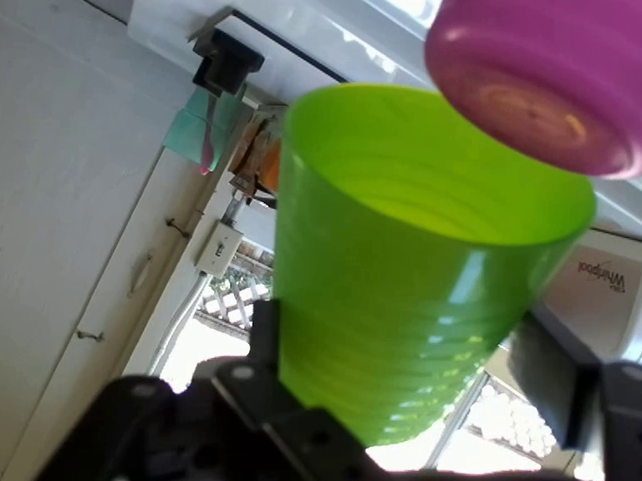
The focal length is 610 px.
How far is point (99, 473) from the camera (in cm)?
9.1
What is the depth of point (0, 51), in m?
1.222
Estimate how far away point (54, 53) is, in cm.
124.6
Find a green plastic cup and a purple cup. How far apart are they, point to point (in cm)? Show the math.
Green plastic cup: at (413, 278), depth ~ 12.5 cm
Purple cup: at (587, 69), depth ~ 10.8 cm
Offset in the image plane ~ 4.6 cm
Depth offset = 12.5 - 10.8 = 1.7 cm
Total distance = sqrt(offset in the image plane**2 + depth offset**2) = sqrt(4.6**2 + 1.7**2) = 4.9 cm
